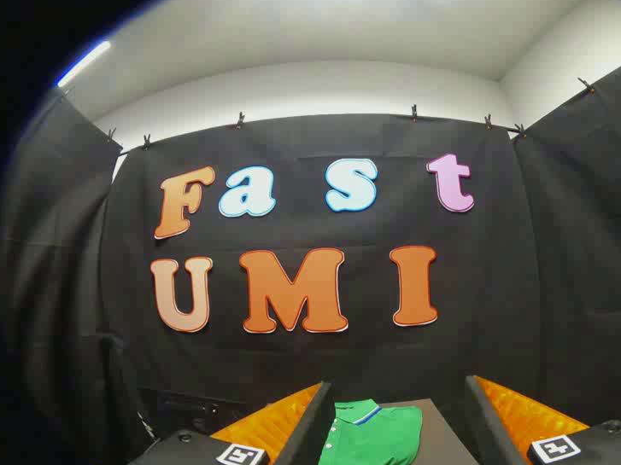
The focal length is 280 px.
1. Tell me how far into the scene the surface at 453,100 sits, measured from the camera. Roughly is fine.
182 centimetres
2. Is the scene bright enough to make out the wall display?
Yes, the lighting is bright enough to see the display clearly.
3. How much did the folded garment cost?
Can't tell from the photo
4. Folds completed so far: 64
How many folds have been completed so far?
64 folds have been completed so far.
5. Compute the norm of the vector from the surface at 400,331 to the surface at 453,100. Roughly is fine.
204 centimetres
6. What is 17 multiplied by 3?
51
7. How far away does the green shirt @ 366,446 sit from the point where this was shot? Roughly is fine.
33 centimetres
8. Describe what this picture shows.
A wide-angle view shows colourful letters spelling "Fast UMI" on a black curtain, with a green shirt below between two orange gripper fingers.
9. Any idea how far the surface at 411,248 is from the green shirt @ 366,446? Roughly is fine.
85 centimetres
